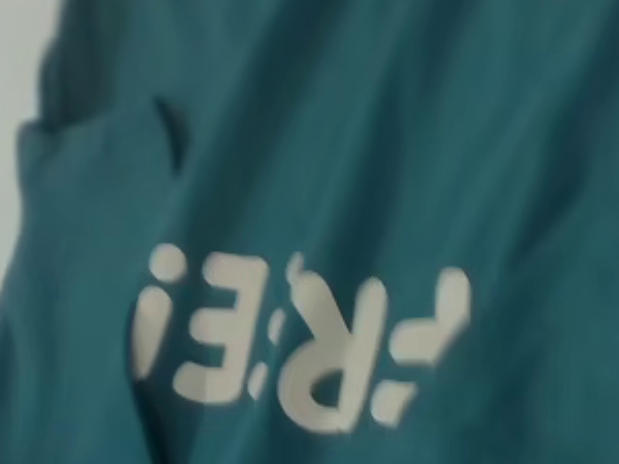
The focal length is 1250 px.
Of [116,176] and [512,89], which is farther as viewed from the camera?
[116,176]

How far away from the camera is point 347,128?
428 millimetres

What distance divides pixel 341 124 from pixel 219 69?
0.087 m

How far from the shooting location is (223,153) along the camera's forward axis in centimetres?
47.2

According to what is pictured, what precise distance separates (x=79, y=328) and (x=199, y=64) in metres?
0.120

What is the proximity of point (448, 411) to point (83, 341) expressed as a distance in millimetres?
214

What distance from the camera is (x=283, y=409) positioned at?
1.337 ft

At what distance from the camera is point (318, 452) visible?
0.395m

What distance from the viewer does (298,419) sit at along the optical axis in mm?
403

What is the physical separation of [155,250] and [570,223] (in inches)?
7.44

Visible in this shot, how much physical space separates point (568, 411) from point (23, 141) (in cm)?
33.4

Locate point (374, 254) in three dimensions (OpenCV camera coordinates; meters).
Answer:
(0.021, 0.007, 0.406)

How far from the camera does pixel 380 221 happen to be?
0.408m

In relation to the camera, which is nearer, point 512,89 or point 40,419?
point 512,89

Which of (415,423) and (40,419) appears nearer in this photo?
(415,423)

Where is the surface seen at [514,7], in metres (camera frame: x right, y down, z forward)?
(0.064, -0.069, 0.394)

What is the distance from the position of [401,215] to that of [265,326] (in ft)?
0.225

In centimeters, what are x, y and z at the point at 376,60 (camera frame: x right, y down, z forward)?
(2.3, -5.8, 43.1)

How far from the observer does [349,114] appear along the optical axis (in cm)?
43.4

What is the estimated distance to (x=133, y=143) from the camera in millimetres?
532

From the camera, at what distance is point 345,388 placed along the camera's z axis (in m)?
0.396
